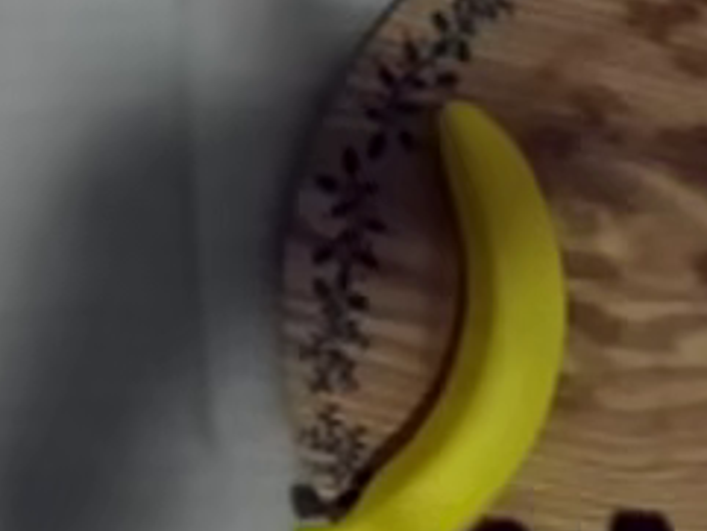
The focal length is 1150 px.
How much is the distance from the spot at (118, 517) to the banana @ (488, 338)?

0.137 m

the camera and the banana @ (488, 338) less than 0.62 m apart?

yes

Depth reading at the spot at (280, 107)?

0.356 m

the depth at the spot at (118, 517)?

0.366 m

From where this photo was taken, how far away is the spot at (646, 426)?

0.374 m

Measure the straight-line distance from the spot at (506, 503) to the spot at (338, 283).

0.093 m

